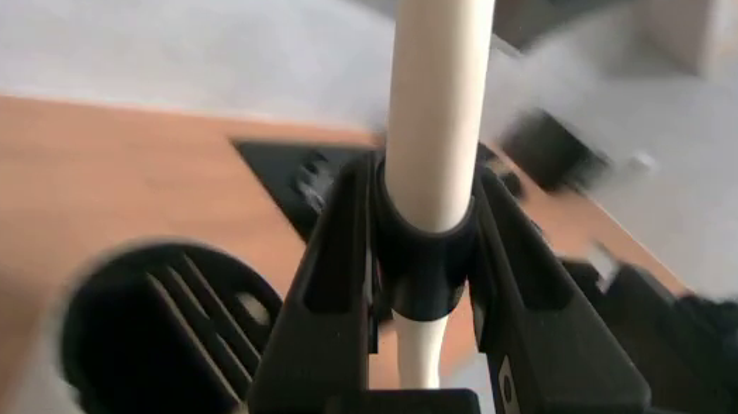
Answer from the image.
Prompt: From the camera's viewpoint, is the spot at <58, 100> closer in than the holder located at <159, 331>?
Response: no

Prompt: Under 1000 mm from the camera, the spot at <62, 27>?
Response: yes

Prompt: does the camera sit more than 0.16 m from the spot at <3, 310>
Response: yes

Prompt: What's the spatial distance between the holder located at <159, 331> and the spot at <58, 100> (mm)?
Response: 501

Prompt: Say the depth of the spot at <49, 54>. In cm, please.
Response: 59.8

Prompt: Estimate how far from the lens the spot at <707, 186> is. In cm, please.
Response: 131.5

